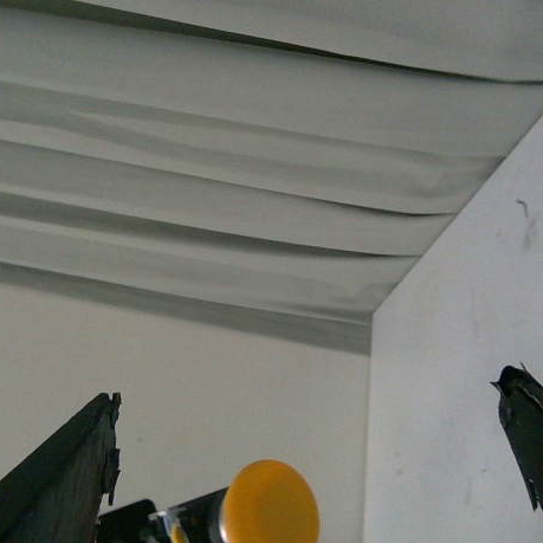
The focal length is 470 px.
How far into the scene is the yellow button seen at column 271, row 523, counting from the camera, in millimeters? No need to be exact. Digits only. 169
wrist cam says up or down from the gripper axis for the yellow button seen at column 271, row 523? down
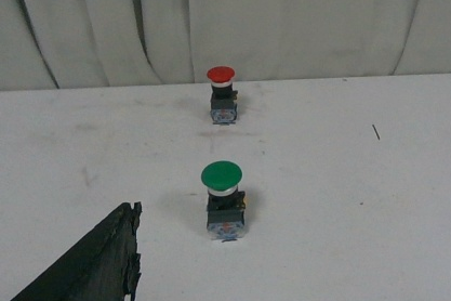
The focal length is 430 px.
How far into the scene is the green button, counting from the camera, in millimeters? No need to be exact. Digits only. 401
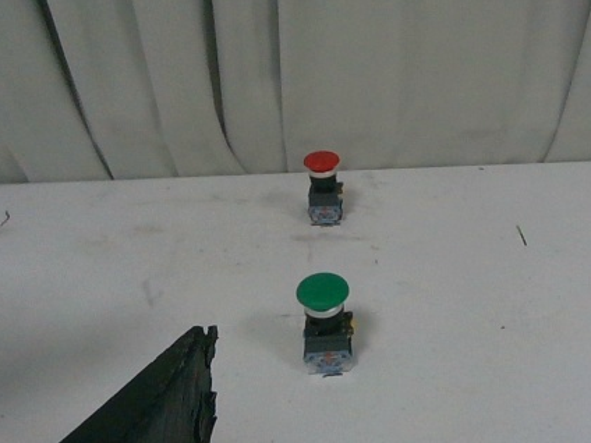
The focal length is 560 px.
How far into the scene is the green button, counting from the camera, in millimeters? No need to be exact. Digits only. 401
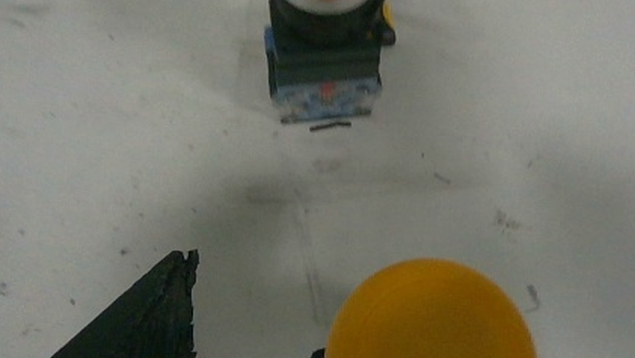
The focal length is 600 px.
How far into the scene is the yellow button, counting from the camera, in millimeters? No need to be exact. Digits only. 104
